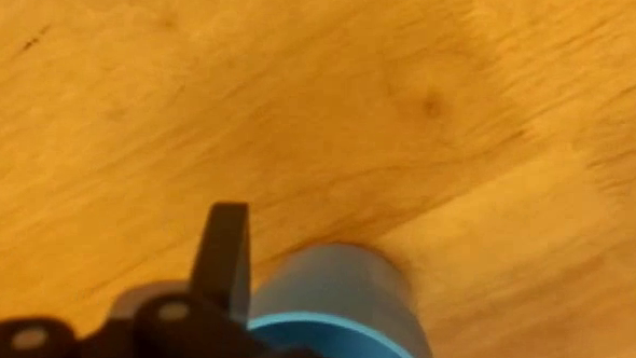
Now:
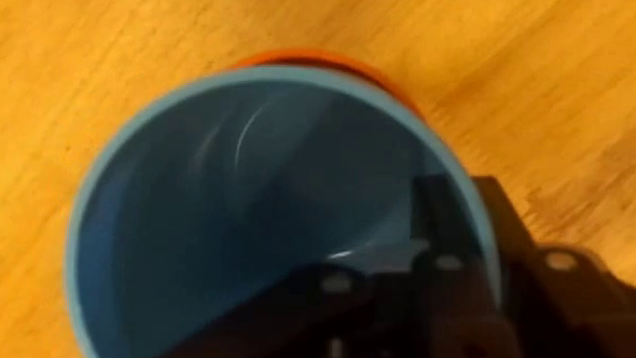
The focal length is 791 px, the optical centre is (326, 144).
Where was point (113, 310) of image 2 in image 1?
moved
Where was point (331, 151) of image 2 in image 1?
out of view
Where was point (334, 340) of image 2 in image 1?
on the gripper
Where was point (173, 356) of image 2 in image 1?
on the gripper
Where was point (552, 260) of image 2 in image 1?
on the gripper
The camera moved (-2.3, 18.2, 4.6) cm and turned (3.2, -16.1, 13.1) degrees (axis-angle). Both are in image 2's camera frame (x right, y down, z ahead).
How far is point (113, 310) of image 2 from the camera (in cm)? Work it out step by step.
In image 1: it moved, so can't triangulate
Estimated depth ≈ 16.2 cm
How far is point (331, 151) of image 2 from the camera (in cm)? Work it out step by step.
In image 1: out of view, so can't triangulate
Estimated depth ≈ 21.0 cm
